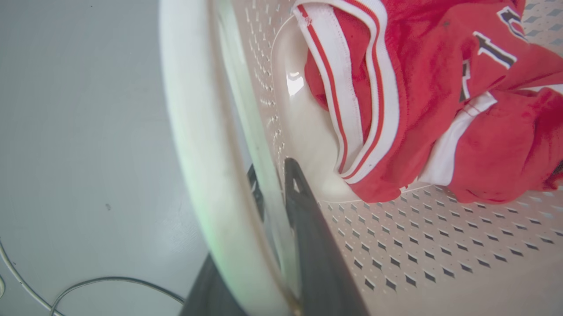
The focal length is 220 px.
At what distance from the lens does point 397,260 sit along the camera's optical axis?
0.540ft

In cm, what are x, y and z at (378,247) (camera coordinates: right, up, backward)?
(8.3, -8.1, -17.8)

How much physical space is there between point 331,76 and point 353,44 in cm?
3.2

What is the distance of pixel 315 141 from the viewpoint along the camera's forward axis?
0.247m

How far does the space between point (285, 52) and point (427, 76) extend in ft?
0.425

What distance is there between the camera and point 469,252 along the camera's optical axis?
158mm

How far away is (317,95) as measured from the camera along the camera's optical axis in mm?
231

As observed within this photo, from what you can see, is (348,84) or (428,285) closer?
(428,285)

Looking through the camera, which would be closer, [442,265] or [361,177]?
[442,265]

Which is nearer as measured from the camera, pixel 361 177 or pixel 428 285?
pixel 428 285

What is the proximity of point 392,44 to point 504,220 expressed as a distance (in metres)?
0.179

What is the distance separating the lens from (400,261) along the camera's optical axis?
16.2 centimetres

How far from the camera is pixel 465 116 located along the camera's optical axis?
0.175m

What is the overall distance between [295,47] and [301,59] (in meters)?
0.015

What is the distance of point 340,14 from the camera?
17.5 centimetres

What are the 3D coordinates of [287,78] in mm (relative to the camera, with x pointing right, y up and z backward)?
(9, 78, -229)

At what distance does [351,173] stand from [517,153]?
13.3cm

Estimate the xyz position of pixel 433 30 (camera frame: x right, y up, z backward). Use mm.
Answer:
(120, 95, -162)

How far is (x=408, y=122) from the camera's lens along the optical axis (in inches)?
7.27

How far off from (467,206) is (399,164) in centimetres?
7.7

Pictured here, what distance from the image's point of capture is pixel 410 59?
171mm
